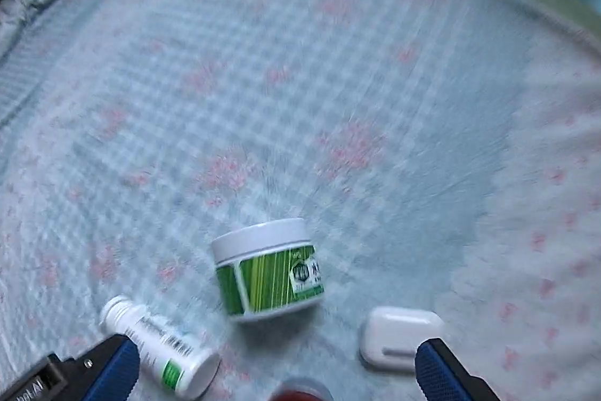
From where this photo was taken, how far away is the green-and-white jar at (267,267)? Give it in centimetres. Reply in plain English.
The green-and-white jar at (267,267) is at a depth of 21.0 cm.

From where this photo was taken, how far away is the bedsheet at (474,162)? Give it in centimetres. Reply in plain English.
The bedsheet at (474,162) is at a depth of 22.8 cm.

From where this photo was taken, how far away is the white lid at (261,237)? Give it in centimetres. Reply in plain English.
The white lid at (261,237) is at a depth of 21.3 cm.

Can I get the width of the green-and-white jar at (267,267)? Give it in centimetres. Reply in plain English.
The real-world width of the green-and-white jar at (267,267) is close to 6.8 cm.

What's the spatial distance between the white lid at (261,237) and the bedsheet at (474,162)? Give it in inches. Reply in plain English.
A string stretched from the white lid at (261,237) to the bedsheet at (474,162) would measure 7.3 in.

